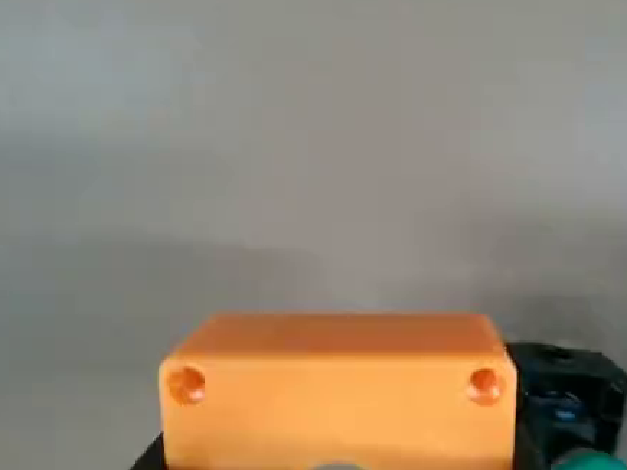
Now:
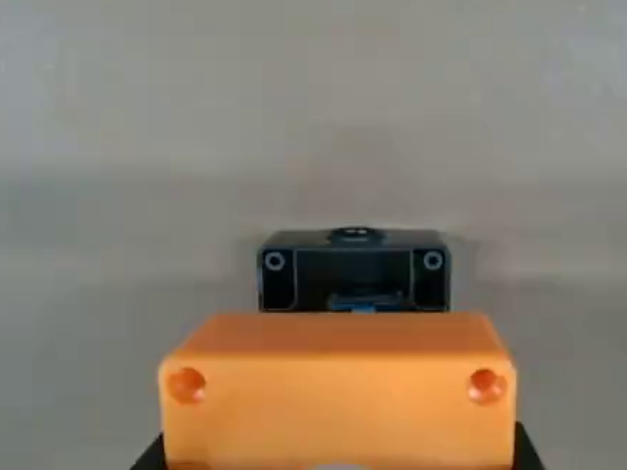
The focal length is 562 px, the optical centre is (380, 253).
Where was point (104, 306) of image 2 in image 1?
hidden
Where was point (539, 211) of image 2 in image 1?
out of view
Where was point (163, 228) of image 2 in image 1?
hidden
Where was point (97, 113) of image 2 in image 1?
[373, 239]
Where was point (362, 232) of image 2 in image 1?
[555, 351]
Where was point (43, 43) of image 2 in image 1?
[345, 186]
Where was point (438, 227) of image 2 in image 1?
[605, 351]
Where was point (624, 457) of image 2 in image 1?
out of view
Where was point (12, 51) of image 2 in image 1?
[320, 188]
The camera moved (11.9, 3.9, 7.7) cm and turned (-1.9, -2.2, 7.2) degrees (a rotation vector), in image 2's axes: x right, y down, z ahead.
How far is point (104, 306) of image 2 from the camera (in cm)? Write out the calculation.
In image 1: hidden, so can't triangulate
Estimated depth ≈ 23.7 cm
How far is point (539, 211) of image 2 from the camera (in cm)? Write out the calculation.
In image 1: out of view, so can't triangulate
Estimated depth ≈ 22.9 cm
